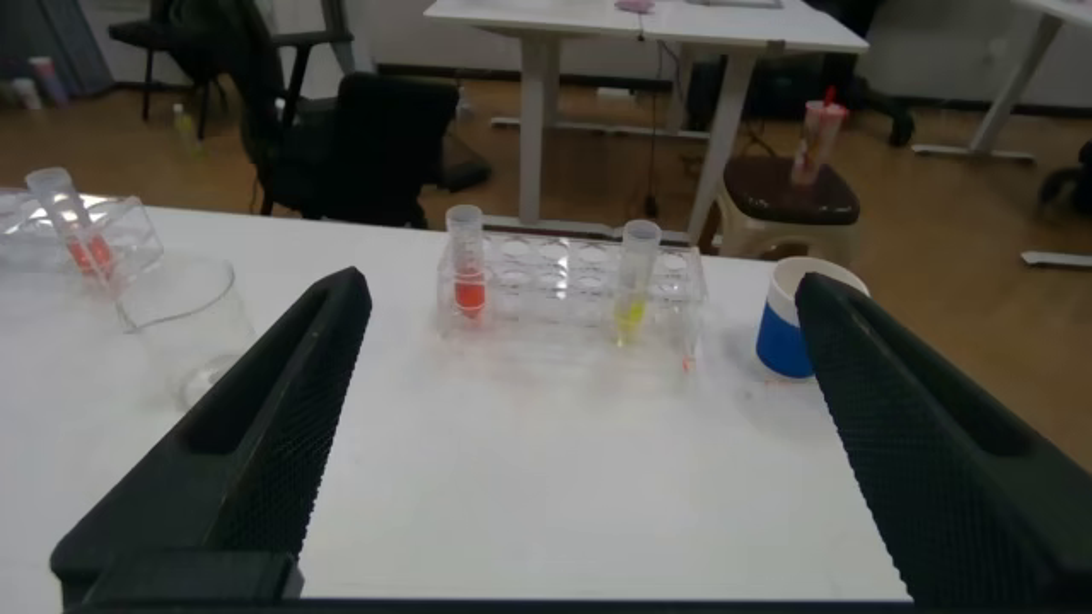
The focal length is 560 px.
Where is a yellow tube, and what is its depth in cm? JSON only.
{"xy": [633, 282], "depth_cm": 48.2}
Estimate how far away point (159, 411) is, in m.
0.451
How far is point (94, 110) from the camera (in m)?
2.701
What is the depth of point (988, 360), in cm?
155.8
